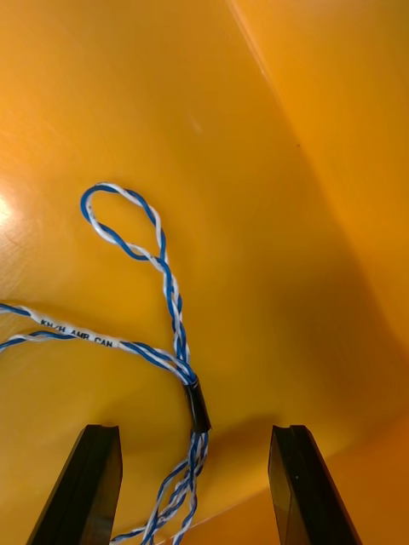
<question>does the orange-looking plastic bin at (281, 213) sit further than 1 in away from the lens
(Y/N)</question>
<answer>Y</answer>
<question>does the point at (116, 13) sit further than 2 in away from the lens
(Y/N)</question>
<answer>Y</answer>
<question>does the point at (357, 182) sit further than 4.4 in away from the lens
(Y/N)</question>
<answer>N</answer>
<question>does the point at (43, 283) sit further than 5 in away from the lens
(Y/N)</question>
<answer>N</answer>
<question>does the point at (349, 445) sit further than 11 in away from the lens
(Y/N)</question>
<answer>N</answer>
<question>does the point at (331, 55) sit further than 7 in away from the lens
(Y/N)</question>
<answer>N</answer>
